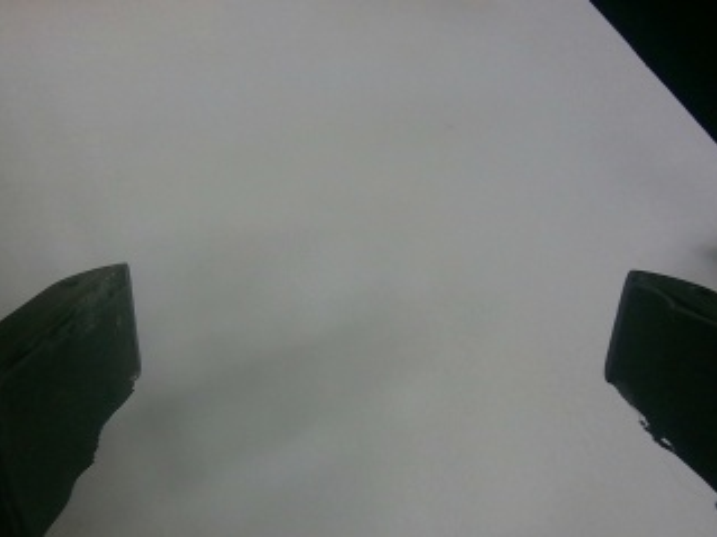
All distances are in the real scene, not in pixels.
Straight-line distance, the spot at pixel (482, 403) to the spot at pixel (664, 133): 358 mm.
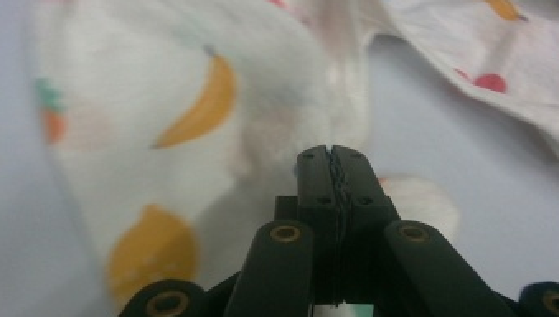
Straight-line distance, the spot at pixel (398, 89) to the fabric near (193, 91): 90 mm.
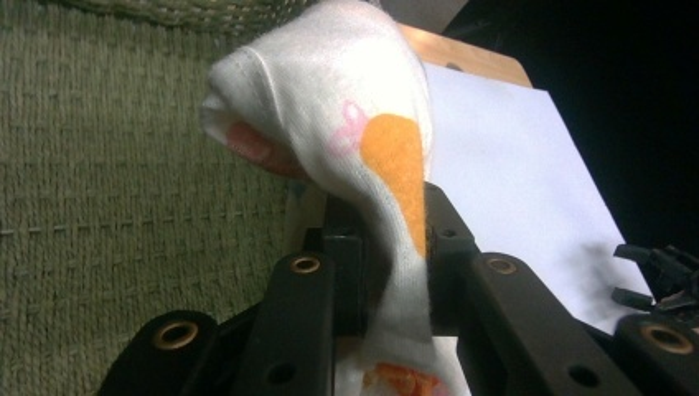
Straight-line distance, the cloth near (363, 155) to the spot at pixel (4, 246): 246 mm.
